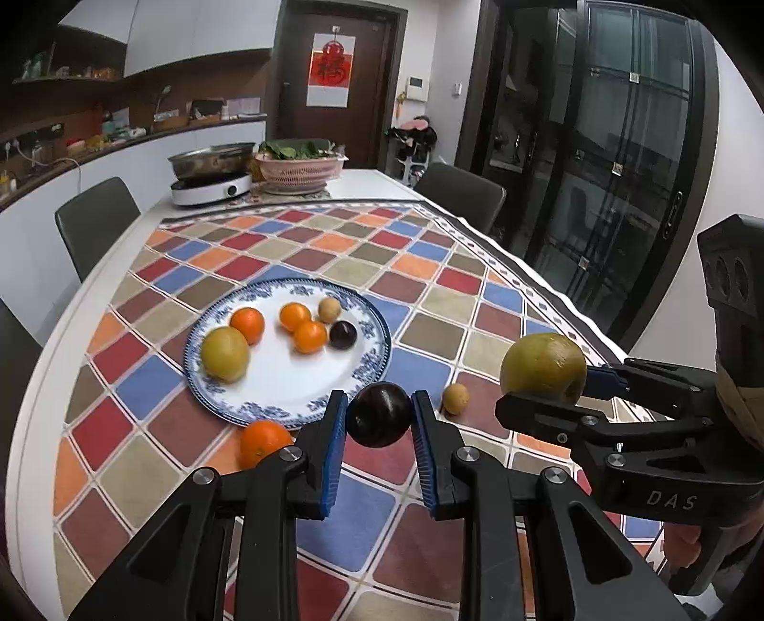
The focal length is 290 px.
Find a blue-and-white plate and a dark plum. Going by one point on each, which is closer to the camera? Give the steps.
Blue-and-white plate: pixel (373, 356), depth: about 28.6 cm
Dark plum: pixel (379, 413), depth: about 10.6 cm
Depths: 10.6 < 28.6
Closer: dark plum
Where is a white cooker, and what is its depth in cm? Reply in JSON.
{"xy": [212, 184], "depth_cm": 60.1}
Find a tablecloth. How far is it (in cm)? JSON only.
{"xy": [548, 305], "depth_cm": 43.6}
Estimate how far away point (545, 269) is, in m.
1.402
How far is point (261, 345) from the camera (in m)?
0.290
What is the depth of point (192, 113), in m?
1.273
